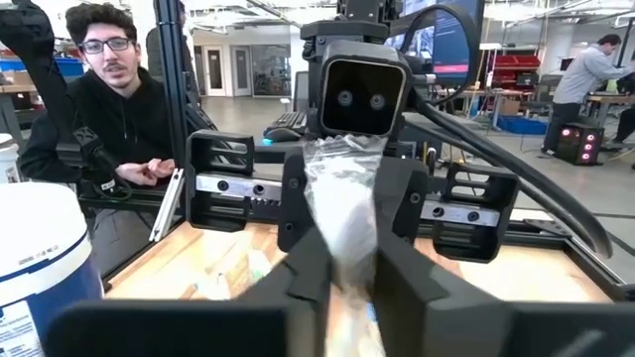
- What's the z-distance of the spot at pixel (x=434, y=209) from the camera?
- approx. 18 cm
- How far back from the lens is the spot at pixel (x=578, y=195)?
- approx. 297 cm
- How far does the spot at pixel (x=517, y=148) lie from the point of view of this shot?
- approx. 466 cm
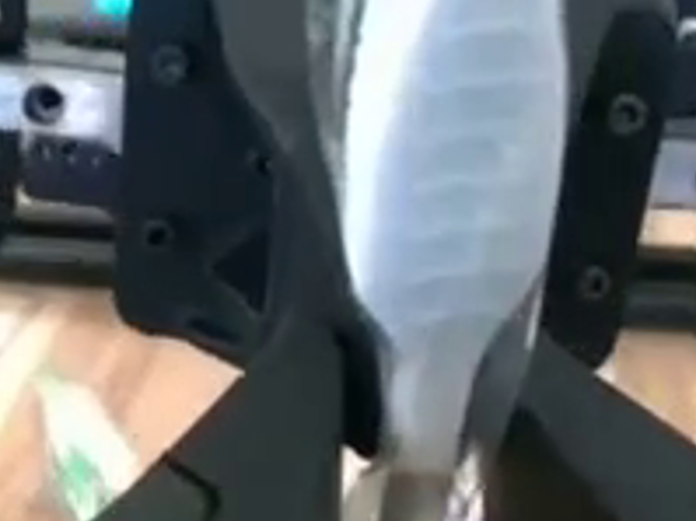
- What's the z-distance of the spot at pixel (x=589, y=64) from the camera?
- approx. 15 cm
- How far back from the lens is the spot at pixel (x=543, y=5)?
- approx. 8 cm
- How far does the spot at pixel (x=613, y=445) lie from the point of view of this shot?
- approx. 8 cm
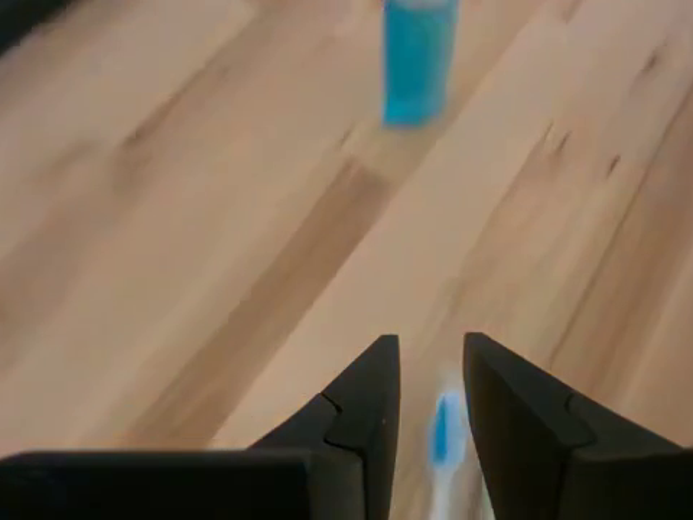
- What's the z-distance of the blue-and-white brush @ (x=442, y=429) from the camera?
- approx. 18 cm
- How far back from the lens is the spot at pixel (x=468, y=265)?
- approx. 21 cm
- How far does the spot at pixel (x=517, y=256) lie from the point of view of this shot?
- approx. 21 cm
